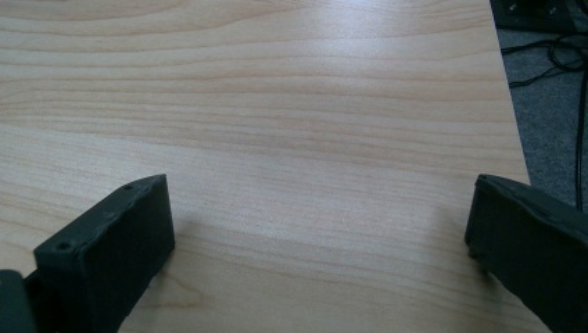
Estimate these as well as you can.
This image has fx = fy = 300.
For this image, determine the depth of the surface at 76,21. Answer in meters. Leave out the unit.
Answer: 0.144
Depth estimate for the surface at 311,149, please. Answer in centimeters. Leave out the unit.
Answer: 11.3
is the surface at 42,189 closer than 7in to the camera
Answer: Yes
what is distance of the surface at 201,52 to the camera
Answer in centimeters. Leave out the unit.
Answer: 13.5
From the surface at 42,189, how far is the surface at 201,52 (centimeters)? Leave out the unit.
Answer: 8.2
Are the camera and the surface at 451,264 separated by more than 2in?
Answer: Yes
